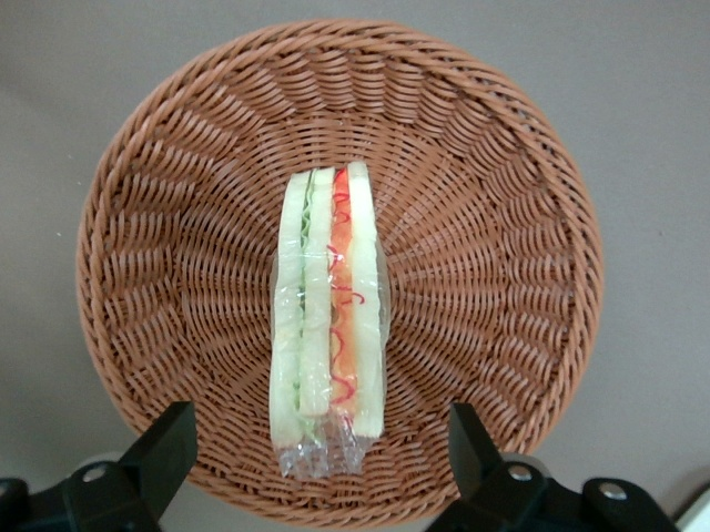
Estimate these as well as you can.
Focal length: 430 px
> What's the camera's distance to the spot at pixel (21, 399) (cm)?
31.5
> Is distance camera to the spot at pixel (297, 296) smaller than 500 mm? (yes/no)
Yes
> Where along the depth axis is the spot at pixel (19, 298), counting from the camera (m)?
0.300
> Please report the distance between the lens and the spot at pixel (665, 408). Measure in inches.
12.1
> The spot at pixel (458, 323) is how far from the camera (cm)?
28.0
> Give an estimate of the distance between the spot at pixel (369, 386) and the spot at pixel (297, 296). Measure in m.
0.055
